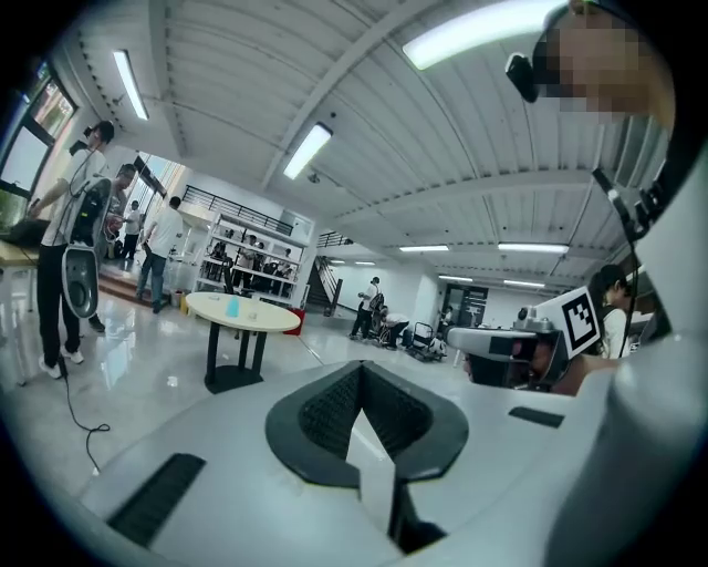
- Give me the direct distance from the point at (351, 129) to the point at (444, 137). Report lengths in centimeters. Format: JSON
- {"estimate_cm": 101.6}
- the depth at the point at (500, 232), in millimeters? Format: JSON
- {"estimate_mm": 2432}
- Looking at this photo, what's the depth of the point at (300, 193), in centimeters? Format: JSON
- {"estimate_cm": 324.3}
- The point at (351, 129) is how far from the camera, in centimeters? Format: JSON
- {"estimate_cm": 149.9}
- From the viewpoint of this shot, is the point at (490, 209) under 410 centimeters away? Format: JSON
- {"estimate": true}
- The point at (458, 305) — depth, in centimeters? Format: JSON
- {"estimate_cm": 567.7}
